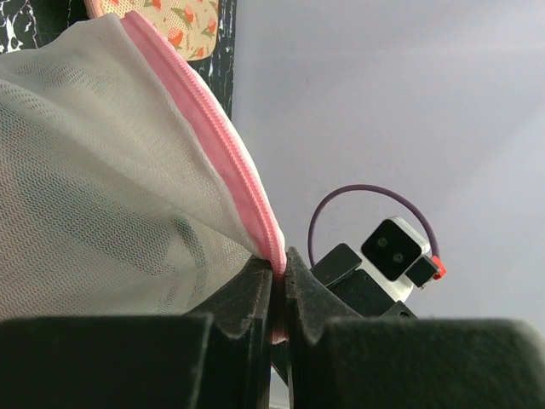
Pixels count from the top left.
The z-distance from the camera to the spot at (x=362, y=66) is 0.769 m.
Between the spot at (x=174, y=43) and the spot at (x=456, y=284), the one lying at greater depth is the spot at (x=456, y=284).
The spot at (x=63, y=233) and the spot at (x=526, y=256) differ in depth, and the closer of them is the spot at (x=63, y=233).
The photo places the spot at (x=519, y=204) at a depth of 0.679 m.
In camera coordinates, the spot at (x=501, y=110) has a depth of 0.686 m.
